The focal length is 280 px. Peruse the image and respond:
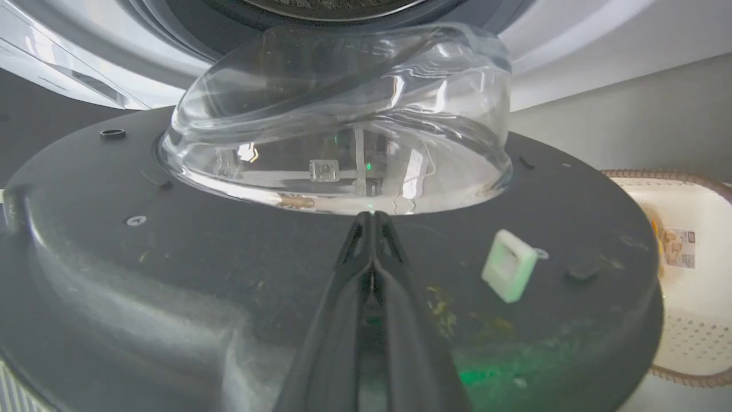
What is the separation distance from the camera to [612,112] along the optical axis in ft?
1.45

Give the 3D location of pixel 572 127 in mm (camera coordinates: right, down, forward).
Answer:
(380, -138, 504)

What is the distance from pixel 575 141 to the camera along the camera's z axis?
50.3 cm

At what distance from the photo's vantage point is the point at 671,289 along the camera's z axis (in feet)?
1.26

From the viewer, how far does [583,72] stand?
334mm

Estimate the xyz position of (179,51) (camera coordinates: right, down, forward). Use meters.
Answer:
(-0.196, -0.160, 0.291)

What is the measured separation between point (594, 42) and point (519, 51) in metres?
0.07

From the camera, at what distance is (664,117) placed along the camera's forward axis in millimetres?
380

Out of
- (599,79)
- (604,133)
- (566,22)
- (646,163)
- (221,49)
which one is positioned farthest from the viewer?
(604,133)

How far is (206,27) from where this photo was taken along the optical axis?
29.3 centimetres

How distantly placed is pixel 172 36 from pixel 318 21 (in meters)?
0.20

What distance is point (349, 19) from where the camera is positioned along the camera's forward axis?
0.40 m

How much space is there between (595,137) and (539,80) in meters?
0.21

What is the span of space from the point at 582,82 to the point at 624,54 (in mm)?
89

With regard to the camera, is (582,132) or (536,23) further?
(582,132)

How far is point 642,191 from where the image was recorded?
395 mm

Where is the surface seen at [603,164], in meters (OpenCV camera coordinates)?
(0.404, -0.065, 0.464)

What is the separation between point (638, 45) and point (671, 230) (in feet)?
0.92

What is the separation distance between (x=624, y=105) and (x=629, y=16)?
11.49 inches

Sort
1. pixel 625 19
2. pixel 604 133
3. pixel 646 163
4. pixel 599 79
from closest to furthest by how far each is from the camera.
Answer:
pixel 625 19 < pixel 599 79 < pixel 646 163 < pixel 604 133

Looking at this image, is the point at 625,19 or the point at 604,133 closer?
the point at 625,19

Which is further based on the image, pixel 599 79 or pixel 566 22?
pixel 599 79

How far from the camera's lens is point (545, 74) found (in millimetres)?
338
